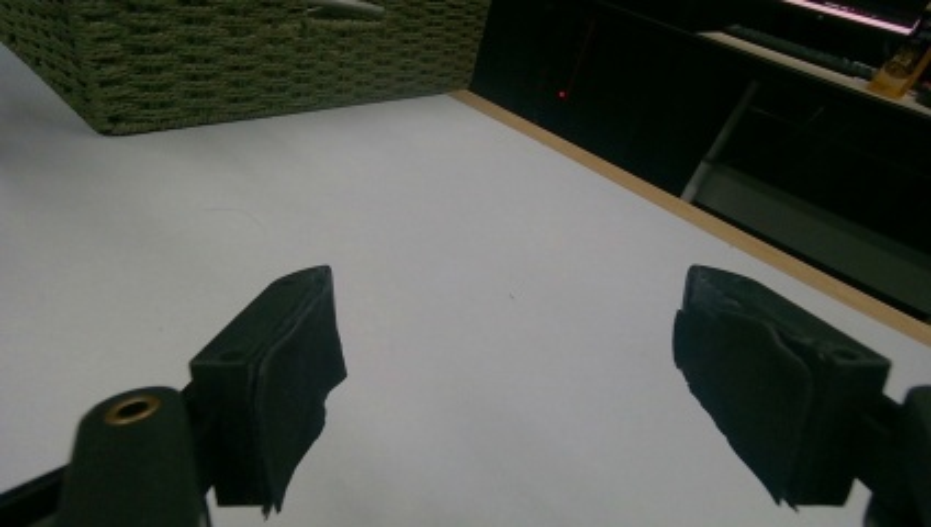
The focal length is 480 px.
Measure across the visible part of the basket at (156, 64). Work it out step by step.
Physical span ≈ 38.4 cm
Edge pixels: (31, 66), (473, 66)
Apparent span = 473 - 31 = 442 px
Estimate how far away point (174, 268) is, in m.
0.230
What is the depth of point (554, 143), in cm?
52.7
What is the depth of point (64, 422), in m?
0.162
